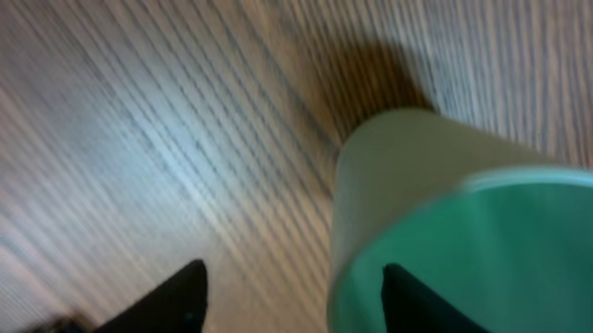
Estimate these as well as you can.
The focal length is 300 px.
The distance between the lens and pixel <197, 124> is 13.5 centimetres.
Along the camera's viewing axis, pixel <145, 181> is 14.9 centimetres out.
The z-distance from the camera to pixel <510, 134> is 13.2 centimetres.
